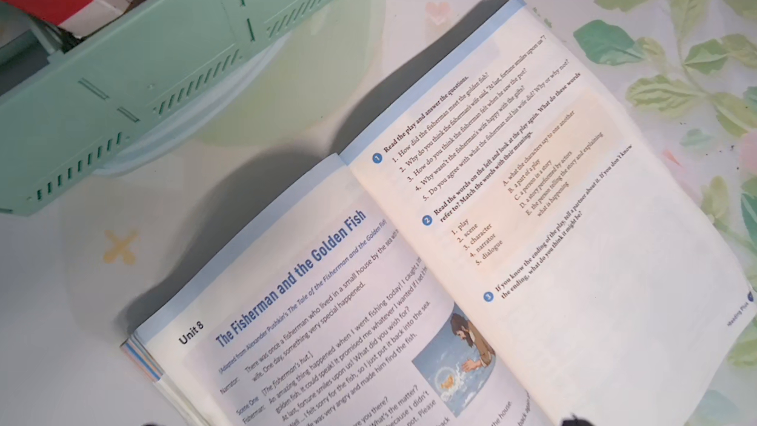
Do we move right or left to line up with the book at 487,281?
right
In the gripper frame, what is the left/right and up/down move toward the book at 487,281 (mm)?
right 75, down 82
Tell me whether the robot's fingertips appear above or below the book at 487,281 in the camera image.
below
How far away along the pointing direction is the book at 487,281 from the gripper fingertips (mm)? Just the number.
141
